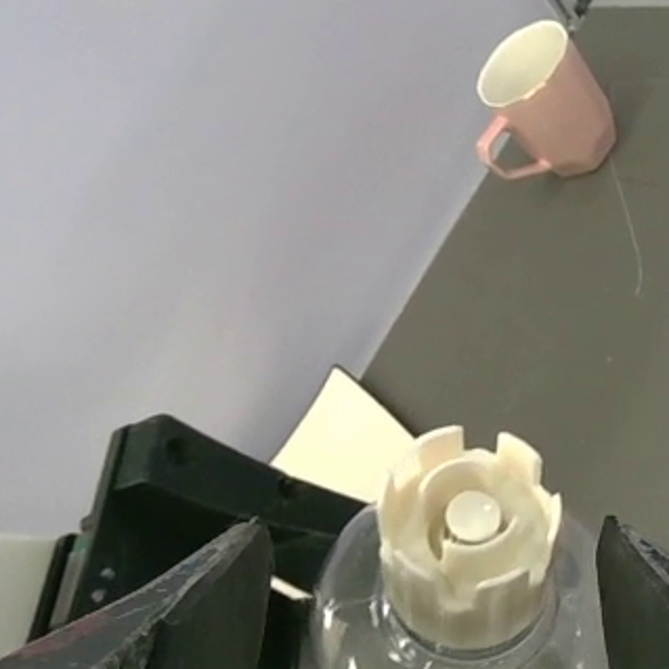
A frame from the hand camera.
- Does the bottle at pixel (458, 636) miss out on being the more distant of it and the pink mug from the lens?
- yes
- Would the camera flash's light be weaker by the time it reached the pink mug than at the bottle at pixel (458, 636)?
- yes
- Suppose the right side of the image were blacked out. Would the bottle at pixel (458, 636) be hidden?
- yes
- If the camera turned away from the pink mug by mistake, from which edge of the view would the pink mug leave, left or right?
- right
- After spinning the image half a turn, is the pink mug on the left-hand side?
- yes
